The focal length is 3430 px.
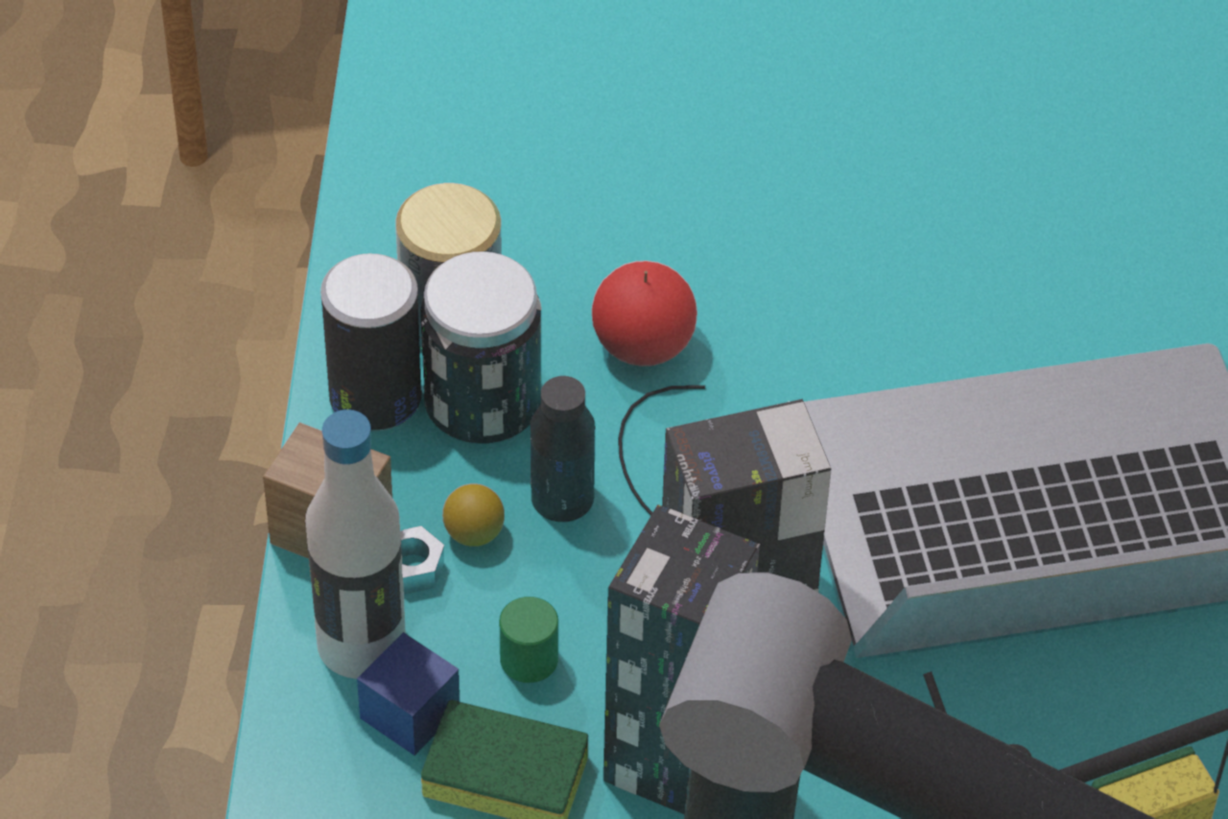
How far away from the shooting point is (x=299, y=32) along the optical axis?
351.2cm

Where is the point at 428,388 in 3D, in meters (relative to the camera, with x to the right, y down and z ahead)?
(-0.130, -0.014, 2.393)

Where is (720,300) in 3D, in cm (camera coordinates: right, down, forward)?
(7.7, -7.9, 249.8)

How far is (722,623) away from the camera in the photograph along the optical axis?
1.600 m

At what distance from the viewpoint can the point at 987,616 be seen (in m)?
2.219

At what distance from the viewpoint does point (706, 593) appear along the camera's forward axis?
206.6 cm

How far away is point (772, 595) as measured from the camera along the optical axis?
5.259 ft

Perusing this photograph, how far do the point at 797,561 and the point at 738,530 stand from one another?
0.066m

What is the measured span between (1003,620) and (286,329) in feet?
3.888

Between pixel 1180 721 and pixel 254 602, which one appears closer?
pixel 1180 721

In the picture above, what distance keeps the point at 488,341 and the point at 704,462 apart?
8.29 inches

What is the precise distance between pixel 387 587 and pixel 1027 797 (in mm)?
719

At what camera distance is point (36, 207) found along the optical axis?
335.5 centimetres

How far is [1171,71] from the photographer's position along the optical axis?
2.651 metres

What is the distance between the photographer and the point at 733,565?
2.080 m

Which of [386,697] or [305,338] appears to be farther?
[305,338]

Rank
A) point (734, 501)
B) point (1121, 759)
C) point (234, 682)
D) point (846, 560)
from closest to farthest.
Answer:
point (1121, 759) → point (734, 501) → point (846, 560) → point (234, 682)

